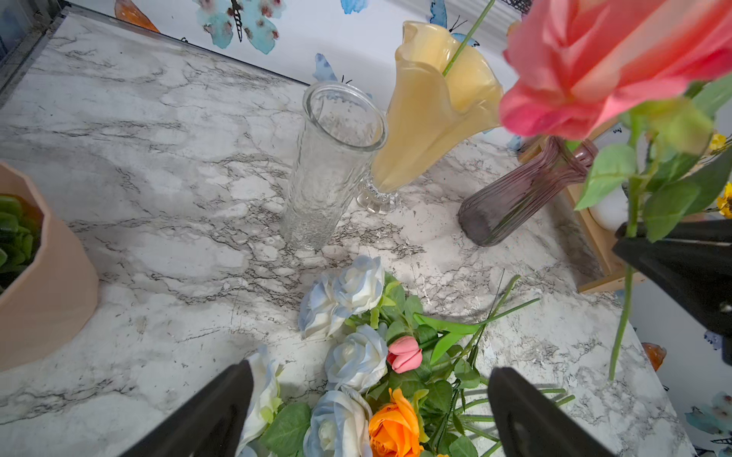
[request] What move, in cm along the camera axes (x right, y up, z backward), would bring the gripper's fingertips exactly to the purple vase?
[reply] (22.0, 9.5, -32.2)
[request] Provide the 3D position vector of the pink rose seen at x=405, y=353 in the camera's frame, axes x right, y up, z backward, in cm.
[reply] (4.0, -12.5, -28.4)
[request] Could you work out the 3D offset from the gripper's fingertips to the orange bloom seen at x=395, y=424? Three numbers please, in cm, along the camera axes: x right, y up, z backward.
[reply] (2.3, -11.3, -13.9)
